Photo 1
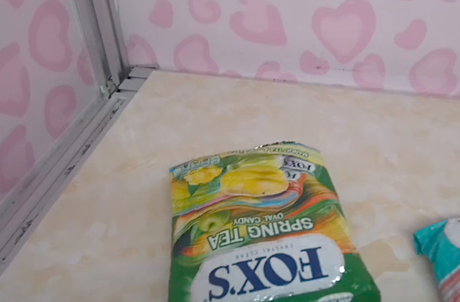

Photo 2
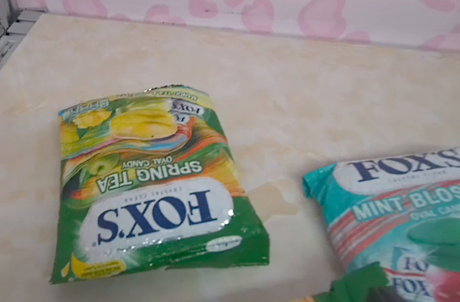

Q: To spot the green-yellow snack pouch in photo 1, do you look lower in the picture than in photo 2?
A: Yes
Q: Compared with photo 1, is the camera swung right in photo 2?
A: Yes
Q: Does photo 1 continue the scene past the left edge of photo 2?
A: Yes
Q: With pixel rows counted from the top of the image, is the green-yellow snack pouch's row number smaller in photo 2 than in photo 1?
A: Yes
